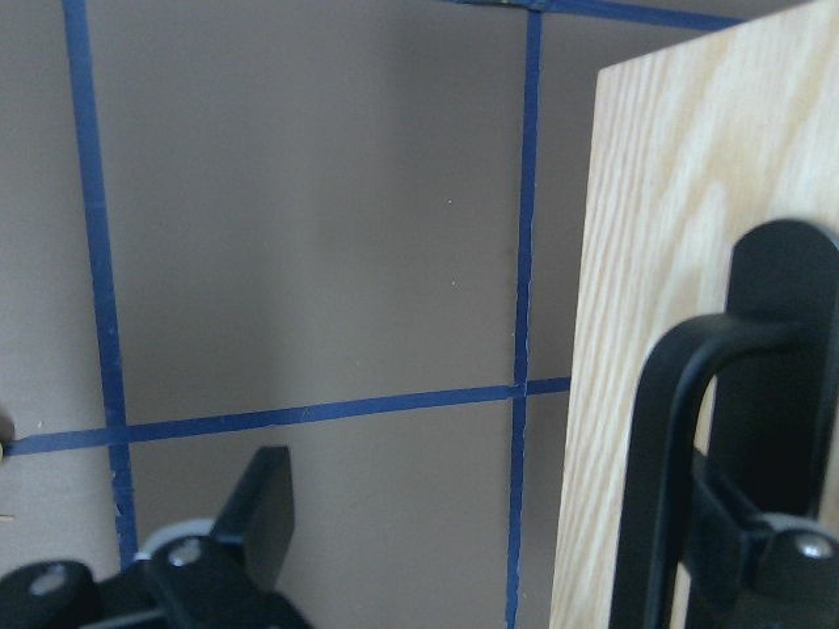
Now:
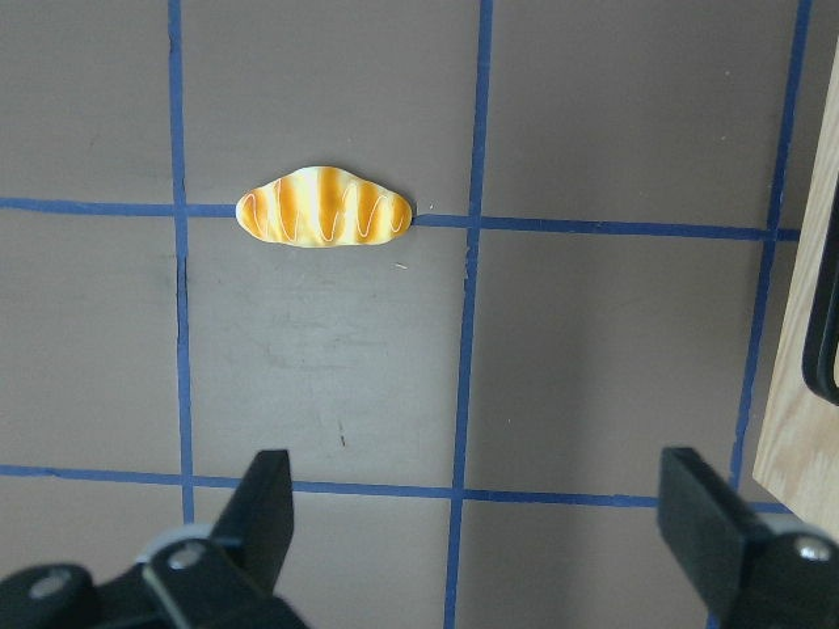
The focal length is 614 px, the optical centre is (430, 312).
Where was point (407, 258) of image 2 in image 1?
[10, 505]
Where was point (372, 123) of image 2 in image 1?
out of view
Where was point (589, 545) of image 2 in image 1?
out of view
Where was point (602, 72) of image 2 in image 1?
[283, 209]
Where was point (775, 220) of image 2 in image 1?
[523, 373]
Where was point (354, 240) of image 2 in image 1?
out of view
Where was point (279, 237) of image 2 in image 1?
out of view
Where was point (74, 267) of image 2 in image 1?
out of view
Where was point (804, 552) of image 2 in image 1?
on the gripper
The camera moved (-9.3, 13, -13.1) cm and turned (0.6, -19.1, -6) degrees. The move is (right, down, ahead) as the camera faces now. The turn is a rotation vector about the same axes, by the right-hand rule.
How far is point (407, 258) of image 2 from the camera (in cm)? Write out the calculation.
Same point in image 1: (10, 505)
Lens distortion: small
Corrected for the turn = (10, 505) rotated by (-0.6, 19.1, 6) degrees = (247, 454)
Disparity in y = 454 − 258 = 196 px
Pixels from centre = 454 − 312 = 142 px
Depth = (focal length × move down − pixels from centre × move ahead) ÷ disparity = (614 × 13 − 142 × (-13.1)) ÷ 196 = (7982 − (-1860.2)) ÷ 196 = 9842.2 ÷ 196 = 50.2 cm
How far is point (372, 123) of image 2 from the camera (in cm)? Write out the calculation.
Same point in image 1: out of view, so can't triangulate
Estimated depth ≈ 48.2 cm
